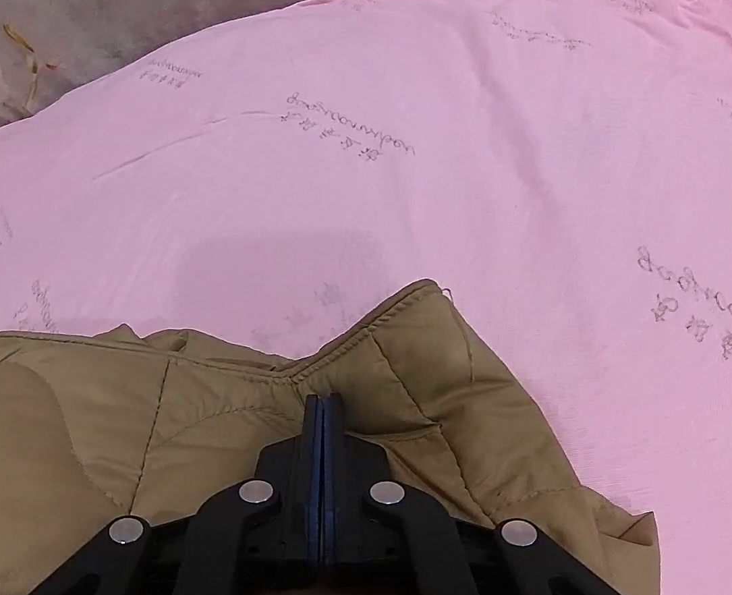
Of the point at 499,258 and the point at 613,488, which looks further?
the point at 499,258

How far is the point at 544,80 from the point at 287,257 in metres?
0.208

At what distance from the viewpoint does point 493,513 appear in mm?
100

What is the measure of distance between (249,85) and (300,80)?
44 millimetres

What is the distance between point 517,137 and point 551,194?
49 millimetres

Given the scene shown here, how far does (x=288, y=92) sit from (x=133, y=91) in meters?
0.198

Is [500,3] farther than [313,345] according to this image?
Yes

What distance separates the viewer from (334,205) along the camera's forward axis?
0.639 feet

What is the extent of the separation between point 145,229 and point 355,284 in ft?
0.465

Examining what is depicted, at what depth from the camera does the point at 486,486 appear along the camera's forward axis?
10.5 cm

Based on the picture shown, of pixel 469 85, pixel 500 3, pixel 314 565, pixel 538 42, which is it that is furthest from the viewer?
pixel 500 3

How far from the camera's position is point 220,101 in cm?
28.8

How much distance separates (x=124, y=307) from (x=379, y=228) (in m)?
0.131

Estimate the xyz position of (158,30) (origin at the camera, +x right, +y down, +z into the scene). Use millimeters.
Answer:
(-256, -345, 405)

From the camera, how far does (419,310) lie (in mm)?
131

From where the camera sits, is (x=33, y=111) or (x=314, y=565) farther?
(x=33, y=111)

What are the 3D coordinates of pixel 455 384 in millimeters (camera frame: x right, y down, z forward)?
(26, 25, 119)

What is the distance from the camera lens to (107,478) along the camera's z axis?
12.2 cm

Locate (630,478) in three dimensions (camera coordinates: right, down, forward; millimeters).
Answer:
(81, 53, 99)

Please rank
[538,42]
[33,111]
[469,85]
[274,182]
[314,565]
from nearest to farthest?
[314,565], [274,182], [469,85], [538,42], [33,111]

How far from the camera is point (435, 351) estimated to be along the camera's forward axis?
123mm

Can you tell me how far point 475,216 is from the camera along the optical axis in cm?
17.3

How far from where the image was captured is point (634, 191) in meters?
0.168
